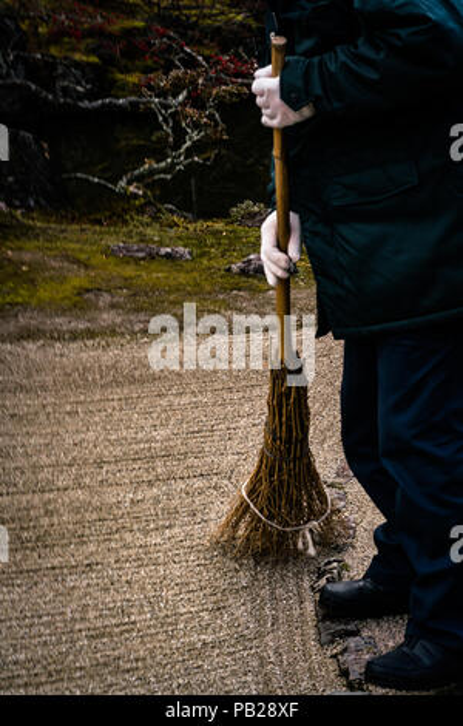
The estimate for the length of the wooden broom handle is 0.72 m.
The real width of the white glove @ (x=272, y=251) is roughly 0.09 m.
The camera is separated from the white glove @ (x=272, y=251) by 2.59 m.
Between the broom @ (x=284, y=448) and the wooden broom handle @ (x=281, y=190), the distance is 0.68 m.
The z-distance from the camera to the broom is 2.81 m.
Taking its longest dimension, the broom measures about 1.36 m.
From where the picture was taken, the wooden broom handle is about 2.55 m away.
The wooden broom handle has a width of 0.03 m.
